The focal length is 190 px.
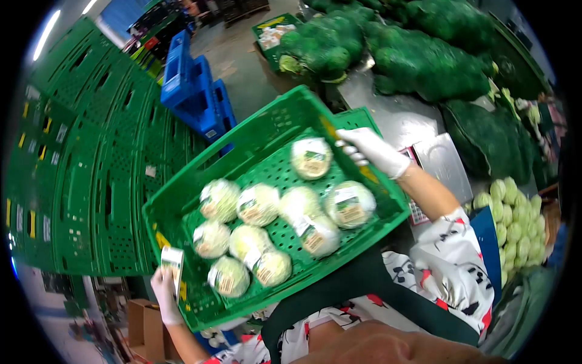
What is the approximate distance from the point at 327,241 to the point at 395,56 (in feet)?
2.605

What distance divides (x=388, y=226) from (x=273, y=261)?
28.8 cm

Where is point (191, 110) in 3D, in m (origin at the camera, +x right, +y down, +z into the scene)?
(-0.713, -0.522, 1.178)

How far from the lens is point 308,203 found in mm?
455

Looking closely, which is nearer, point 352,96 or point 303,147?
point 303,147

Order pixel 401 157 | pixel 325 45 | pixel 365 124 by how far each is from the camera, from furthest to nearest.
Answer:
pixel 325 45 → pixel 365 124 → pixel 401 157

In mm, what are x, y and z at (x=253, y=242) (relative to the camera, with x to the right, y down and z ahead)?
(-89, 162, 469)

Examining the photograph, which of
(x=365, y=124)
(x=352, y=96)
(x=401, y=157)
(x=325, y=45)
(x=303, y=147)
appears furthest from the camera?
(x=352, y=96)

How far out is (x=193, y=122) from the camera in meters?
1.186

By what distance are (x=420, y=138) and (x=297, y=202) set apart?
2.443ft

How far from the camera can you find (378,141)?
1.044ft

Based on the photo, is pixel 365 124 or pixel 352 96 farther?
pixel 352 96

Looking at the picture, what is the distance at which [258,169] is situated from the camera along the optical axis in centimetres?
63.2

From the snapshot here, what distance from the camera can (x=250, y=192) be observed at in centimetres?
48.9

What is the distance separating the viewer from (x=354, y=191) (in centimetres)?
42.0

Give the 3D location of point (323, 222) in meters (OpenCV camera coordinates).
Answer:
(0.088, 0.104, 0.447)

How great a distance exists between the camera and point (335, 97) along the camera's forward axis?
4.478 feet

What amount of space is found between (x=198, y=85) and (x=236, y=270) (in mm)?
1491

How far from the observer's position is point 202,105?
1.221 meters

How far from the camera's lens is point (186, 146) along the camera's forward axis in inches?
45.90

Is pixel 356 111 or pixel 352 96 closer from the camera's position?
pixel 356 111

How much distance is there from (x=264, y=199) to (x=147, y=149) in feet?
2.488

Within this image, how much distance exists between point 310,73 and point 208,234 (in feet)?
2.593
